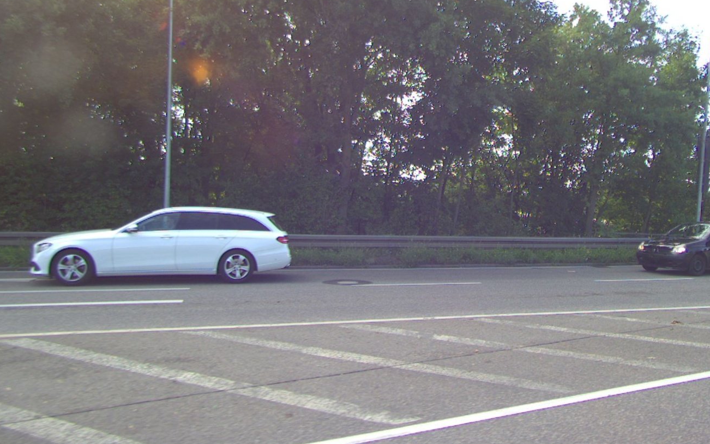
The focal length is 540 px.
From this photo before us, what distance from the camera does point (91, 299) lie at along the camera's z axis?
27.0ft

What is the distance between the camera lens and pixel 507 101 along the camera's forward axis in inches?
645

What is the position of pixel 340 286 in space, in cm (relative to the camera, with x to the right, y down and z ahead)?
(-26, 112, 974)

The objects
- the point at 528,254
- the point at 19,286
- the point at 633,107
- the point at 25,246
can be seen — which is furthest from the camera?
the point at 633,107

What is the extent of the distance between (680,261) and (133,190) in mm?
16022

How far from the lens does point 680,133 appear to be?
19680mm

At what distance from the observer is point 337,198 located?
1844 centimetres

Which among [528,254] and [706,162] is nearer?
[528,254]

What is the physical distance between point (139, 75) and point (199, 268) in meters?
8.67

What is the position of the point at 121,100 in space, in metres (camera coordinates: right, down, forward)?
(-6.69, -3.35, 15.64)

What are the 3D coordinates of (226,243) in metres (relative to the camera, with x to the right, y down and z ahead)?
(-2.54, 0.39, 10.74)

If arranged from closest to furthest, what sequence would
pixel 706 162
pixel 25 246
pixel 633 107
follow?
pixel 25 246, pixel 633 107, pixel 706 162

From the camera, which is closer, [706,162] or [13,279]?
[13,279]

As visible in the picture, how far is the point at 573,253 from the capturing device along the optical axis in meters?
16.4

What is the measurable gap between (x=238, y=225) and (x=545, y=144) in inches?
832

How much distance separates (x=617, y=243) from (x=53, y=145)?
17.8 m

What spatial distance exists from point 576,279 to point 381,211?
1087 cm

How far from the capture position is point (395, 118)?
21.2 metres

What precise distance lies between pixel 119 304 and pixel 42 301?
48.5 inches

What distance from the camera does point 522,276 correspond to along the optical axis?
1185cm

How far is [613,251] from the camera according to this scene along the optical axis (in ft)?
55.8

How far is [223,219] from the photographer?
35.5 feet

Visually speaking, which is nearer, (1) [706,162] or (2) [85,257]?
(2) [85,257]
